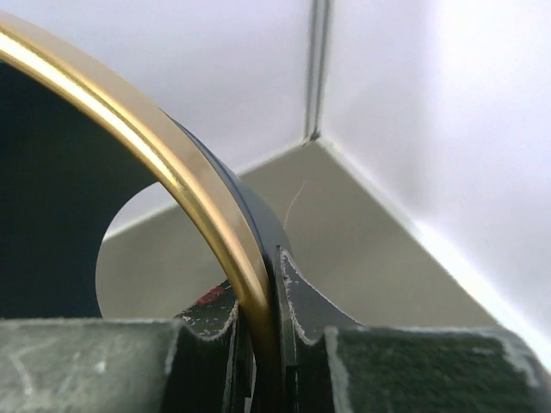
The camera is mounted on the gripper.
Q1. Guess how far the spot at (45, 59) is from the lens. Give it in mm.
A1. 73 millimeters

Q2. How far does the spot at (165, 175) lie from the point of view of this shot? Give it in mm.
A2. 80 millimeters

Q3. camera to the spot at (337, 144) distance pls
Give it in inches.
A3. 31.0 inches

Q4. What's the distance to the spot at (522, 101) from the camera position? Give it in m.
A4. 0.404 meters

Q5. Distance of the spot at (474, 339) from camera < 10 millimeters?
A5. no

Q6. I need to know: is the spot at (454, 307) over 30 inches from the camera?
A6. no

